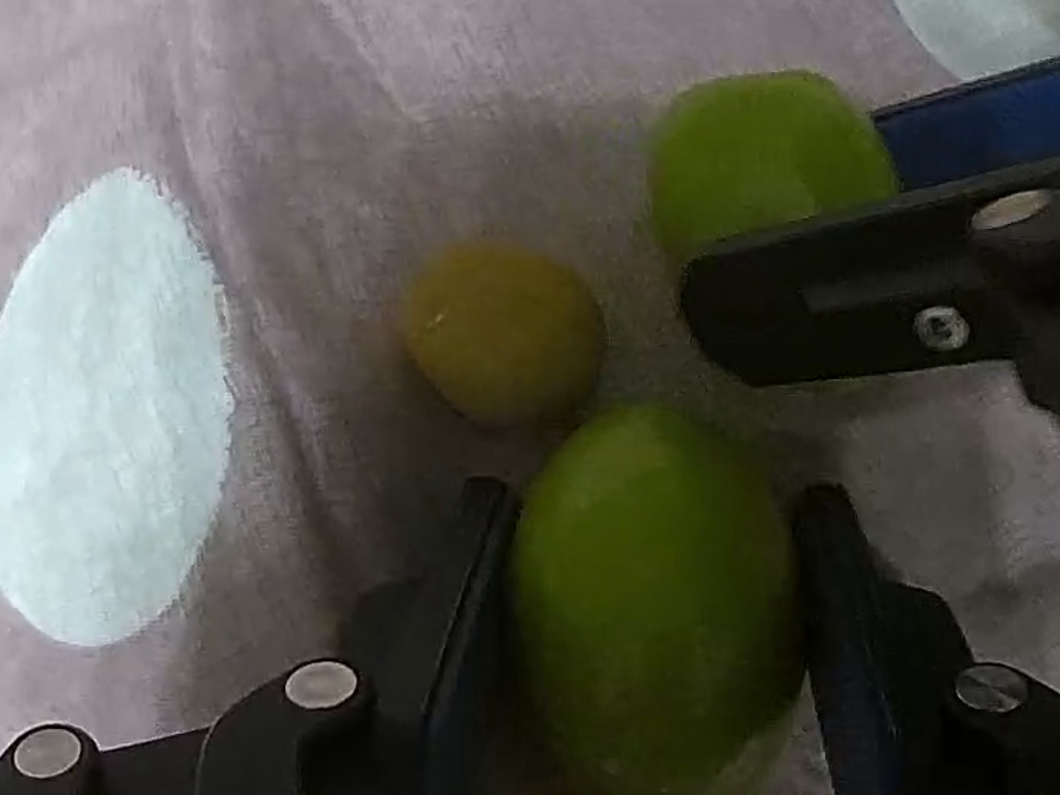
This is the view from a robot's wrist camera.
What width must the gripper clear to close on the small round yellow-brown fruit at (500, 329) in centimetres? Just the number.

2.7

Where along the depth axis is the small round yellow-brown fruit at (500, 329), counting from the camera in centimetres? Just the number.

11.9

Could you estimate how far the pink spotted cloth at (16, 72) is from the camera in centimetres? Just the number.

16.5

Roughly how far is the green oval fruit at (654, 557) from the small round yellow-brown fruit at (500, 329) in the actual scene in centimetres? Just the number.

3.9

